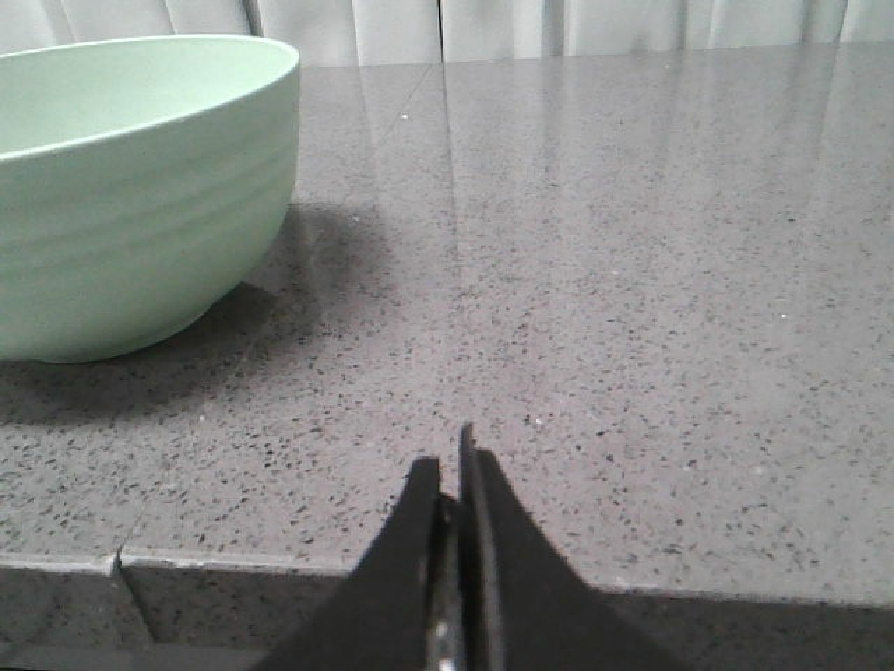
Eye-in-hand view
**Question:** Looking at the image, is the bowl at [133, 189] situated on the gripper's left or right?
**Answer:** Left!

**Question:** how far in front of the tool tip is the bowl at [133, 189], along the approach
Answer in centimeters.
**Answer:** 11.1 centimeters forward.

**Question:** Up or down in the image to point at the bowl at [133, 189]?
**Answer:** It has to go up to point at the bowl at [133, 189].

